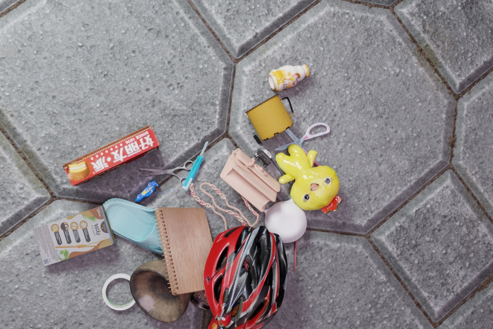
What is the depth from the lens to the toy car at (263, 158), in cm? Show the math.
Opposite edges: (257, 150), (270, 163)
Real span across the view ≈ 4.9 cm
Apparent span = sqrt((270 - 257)^2 + (163 - 150)^2) = 18 px
Focal length ≈ 420 px
Distance from the camera = focal length * real span / apparent span = 420 * 4.9 / 18 = 114.3 cm
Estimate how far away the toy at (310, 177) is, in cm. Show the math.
Opposite edges: (288, 146), (335, 210)
Real span across the view ≈ 21.4 cm
Apparent span = sqrt((335 - 288)^2 + (210 - 146)^2) = 79 px
Distance from the camera = focal length * real span / apparent span = 420 * 21.4 / 79 = 113.8 cm
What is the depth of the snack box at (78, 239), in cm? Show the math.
Opposite edges: (38, 248), (108, 224)
Real span across the view ≈ 18.9 cm
Apparent span = sqrt((108 - 38)^2 + (248 - 224)^2) = 74 px
Distance from the camera = focal length * real span / apparent span = 420 * 18.9 / 74 = 107.3 cm
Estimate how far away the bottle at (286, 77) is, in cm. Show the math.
Opposite edges: (268, 83), (309, 69)
Real span across the view ≈ 11.8 cm
Apparent span = sqrt((309 - 268)^2 + (83 - 69)^2) = 43 px
Distance from the camera = focal length * real span / apparent span = 420 * 11.8 / 43 = 115.3 cm
